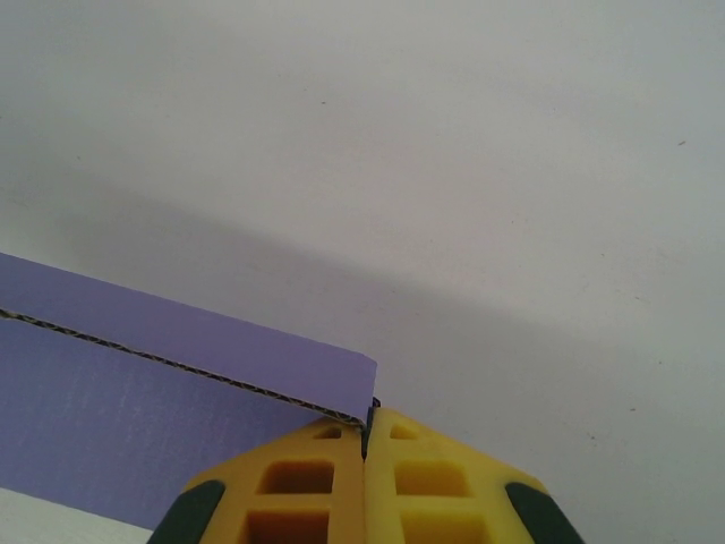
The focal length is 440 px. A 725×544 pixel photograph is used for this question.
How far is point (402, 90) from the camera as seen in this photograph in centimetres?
29.5

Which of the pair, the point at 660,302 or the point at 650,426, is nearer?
the point at 650,426

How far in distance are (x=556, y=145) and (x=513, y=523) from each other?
0.270 meters

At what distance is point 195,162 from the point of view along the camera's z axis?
0.267 m

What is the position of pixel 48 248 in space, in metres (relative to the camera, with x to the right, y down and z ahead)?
(-0.175, -0.012, 0.242)

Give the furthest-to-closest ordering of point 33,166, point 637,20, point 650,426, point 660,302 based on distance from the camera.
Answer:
point 637,20 → point 33,166 → point 660,302 → point 650,426

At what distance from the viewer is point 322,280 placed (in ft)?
0.782

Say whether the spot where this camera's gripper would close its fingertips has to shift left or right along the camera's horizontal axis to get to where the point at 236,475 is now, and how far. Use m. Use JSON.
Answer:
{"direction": "left", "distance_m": 0.020}

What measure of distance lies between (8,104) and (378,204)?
248 millimetres

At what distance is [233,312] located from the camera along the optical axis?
23.0cm

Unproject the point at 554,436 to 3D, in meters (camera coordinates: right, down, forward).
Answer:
(0.090, 0.079, 0.209)

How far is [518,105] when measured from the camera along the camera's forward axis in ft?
0.957

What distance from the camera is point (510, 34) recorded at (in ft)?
1.046

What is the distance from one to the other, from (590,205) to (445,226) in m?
0.089

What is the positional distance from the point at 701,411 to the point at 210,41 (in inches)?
14.60

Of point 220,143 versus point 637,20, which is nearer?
point 220,143

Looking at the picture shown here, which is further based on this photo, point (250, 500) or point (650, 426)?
point (650, 426)

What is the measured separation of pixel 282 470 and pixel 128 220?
0.224m

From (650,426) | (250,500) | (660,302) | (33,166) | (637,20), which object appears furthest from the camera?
(637,20)

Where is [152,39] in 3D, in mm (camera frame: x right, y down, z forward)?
(-150, -164, 309)

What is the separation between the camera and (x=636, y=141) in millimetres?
282

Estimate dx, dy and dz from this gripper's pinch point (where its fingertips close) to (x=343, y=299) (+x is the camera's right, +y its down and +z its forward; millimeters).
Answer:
(-12, -21, 141)

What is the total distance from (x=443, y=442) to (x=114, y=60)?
0.338 meters

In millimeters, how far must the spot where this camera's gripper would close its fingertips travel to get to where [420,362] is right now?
131

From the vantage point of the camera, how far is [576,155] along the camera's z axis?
0.907 feet

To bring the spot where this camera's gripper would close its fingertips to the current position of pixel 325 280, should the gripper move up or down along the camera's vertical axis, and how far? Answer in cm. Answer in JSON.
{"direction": "up", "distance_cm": 3.1}

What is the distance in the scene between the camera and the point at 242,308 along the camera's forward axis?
9.09 inches
